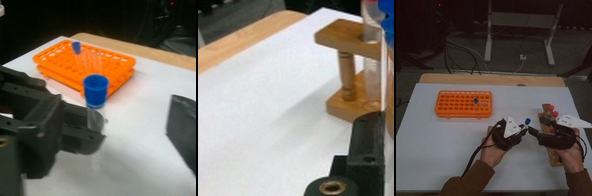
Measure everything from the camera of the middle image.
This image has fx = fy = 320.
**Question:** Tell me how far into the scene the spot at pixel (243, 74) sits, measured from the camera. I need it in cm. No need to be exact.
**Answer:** That's 40cm.

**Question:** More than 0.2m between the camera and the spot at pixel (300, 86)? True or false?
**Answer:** True

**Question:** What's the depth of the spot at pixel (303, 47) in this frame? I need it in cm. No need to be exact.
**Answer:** Somewhere near 43cm.

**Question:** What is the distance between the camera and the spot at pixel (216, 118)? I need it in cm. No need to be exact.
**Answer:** That's 34cm.

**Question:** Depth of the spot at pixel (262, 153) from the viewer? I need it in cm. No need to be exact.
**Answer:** It's about 29cm away.

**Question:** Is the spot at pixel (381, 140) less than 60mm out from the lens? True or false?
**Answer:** False

